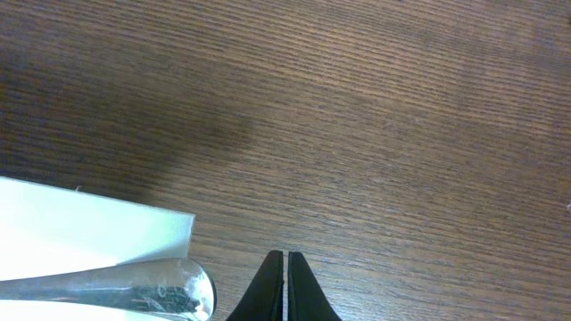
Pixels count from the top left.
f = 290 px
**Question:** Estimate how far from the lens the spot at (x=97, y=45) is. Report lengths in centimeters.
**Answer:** about 13.8 centimeters

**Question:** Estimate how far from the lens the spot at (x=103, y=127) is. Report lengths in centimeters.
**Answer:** about 13.8 centimeters

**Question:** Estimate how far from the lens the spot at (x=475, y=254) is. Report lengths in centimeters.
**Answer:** about 16.0 centimeters

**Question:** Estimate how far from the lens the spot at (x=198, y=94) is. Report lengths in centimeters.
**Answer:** about 14.3 centimeters

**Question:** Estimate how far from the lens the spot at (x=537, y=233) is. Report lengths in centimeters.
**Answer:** about 16.4 centimeters

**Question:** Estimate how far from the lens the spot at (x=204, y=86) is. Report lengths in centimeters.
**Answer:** about 14.4 centimeters

